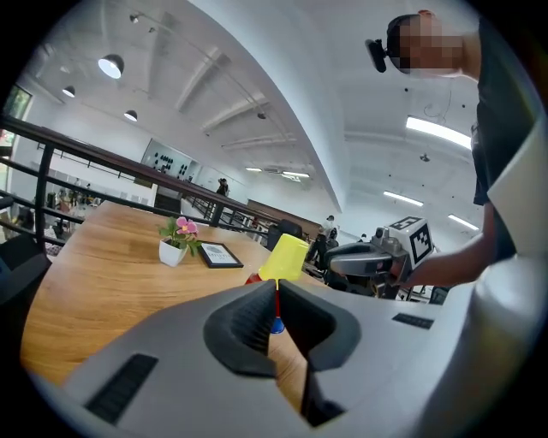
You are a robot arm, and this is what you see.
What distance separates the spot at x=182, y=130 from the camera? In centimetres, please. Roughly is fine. 380 centimetres
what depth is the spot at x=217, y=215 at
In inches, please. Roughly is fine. 40 inches
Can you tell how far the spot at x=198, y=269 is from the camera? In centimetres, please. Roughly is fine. 36 centimetres
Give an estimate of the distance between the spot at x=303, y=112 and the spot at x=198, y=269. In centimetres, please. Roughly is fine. 181 centimetres
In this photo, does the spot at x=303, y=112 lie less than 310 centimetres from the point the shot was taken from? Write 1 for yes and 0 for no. 1
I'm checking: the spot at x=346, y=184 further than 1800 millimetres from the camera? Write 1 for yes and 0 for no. 1
